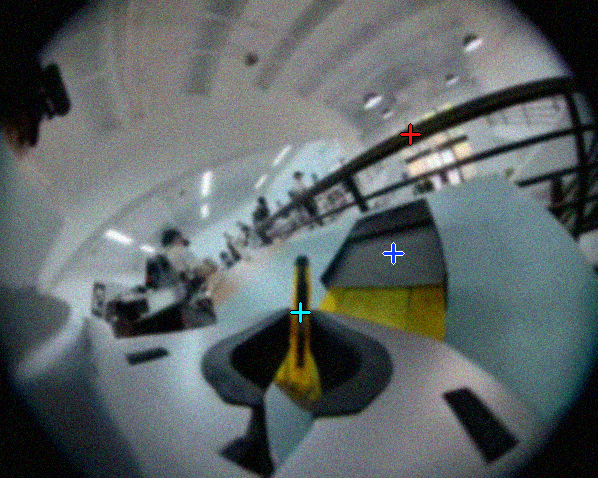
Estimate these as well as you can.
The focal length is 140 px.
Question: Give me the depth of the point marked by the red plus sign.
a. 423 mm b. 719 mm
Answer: a

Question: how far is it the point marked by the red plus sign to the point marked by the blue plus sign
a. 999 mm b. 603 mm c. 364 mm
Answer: b

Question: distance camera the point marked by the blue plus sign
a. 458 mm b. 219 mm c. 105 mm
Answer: b

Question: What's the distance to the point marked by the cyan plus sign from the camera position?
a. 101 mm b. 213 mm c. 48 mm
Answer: a

